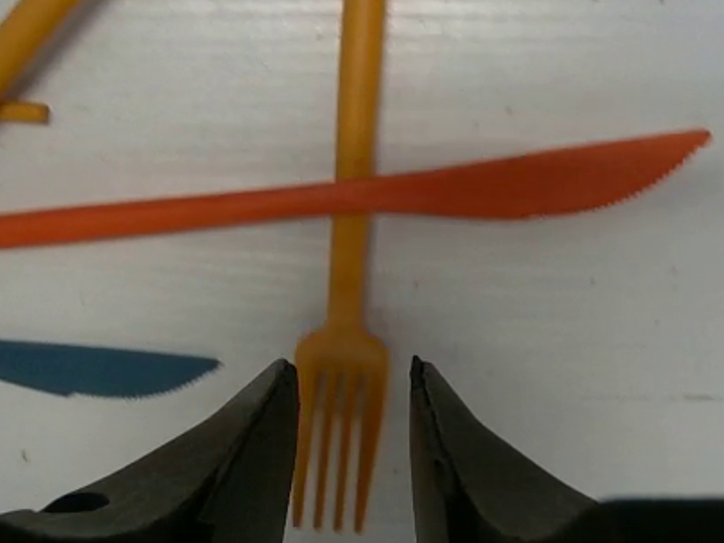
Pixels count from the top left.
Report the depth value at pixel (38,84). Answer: 157 mm
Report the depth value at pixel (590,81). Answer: 150 mm
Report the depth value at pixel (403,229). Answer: 161 mm
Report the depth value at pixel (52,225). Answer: 162 mm
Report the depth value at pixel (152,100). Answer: 157 mm
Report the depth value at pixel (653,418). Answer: 169 mm
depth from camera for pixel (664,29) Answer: 147 mm
